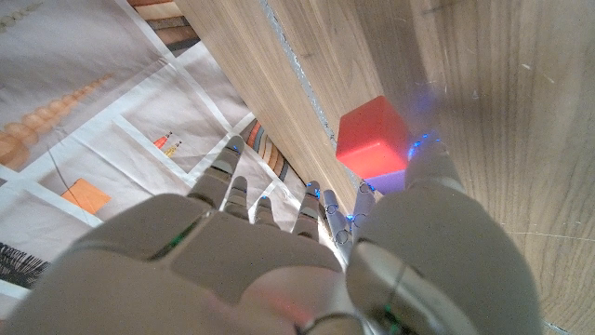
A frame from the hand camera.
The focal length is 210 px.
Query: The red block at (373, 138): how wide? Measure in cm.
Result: 6 centimeters
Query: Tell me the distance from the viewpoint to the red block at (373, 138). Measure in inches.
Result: 6 inches
